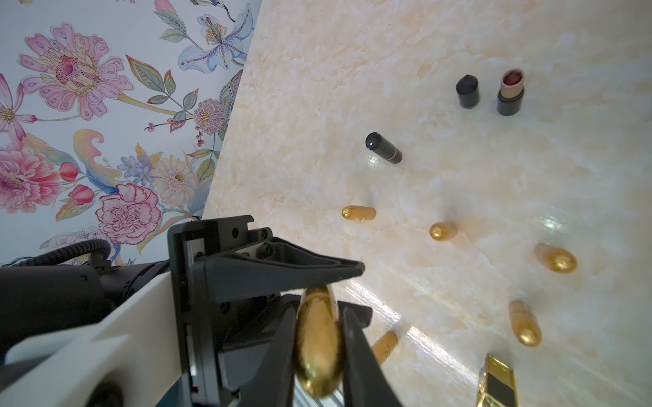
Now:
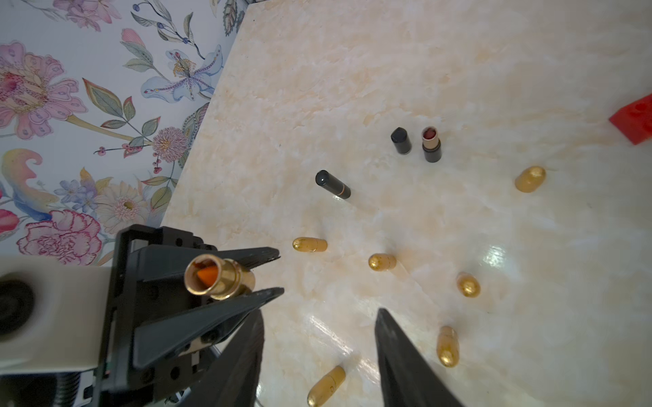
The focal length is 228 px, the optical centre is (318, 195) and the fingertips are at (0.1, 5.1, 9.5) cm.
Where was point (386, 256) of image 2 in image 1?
[447, 225]
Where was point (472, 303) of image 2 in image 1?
[556, 278]
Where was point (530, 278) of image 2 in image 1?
[636, 252]
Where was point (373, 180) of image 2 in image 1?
[430, 141]
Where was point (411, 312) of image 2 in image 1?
[475, 284]
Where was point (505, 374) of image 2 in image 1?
[594, 355]
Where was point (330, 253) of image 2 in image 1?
[380, 222]
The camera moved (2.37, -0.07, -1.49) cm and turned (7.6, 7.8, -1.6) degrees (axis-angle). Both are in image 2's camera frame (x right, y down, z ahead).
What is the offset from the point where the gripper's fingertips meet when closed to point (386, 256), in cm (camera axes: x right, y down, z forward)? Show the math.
In image 1: (447, 225)
Lens distortion: small
Without the rotation = (447, 225) rotated by (-7.6, -7.8, 1.6) degrees = (410, 257)
Disparity in x = 410 - 386 = 24 px
Pixels from centre = 410 - 318 = 92 px
Depth = (focal length * move right - pixels from centre * move ahead) / disparity = (228 * 2.37 - 92 * (-1.49)) / 24 = (540.36 - (-137.08)) / 24 = 677.44 / 24 = 28.2 cm
Right of the camera: about 8.5 cm
Down from the camera: about 7.0 cm
From the fingertips = (right, down, depth) - fingertips = (8.5, 7.0, 28.2) - (0.1, 5.1, 9.5) = (8.4, 1.9, 18.7) cm
Would closing now pinch that exact spot? no
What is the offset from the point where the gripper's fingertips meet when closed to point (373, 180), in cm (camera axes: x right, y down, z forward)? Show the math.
In image 1: (430, 141)
Lens distortion: small
Without the rotation = (430, 141) rotated by (-7.6, -7.8, 1.6) degrees = (393, 177)
Disparity in x = 393 - 373 = 20 px
Pixels from centre = 393 - 318 = 75 px
Depth = (focal length * move right - pixels from centre * move ahead) / disparity = (228 * 2.37 - 75 * (-1.49)) / 20 = (540.36 - (-111.75)) / 20 = 652.11 / 20 = 32.6 cm
Right of the camera = (x - centre x) * depth / focal length = (373 - 318) * 32.6 / 228 = 7.9 cm
Down from the camera = (y - centre y) * depth / focal length = (180 - 195) * 32.6 / 228 = -2.1 cm
From the fingertips = (right, down, depth) - fingertips = (7.9, -2.1, 32.6) - (0.1, 5.1, 9.5) = (7.8, -7.2, 23.1) cm
Would closing now pinch that exact spot? no
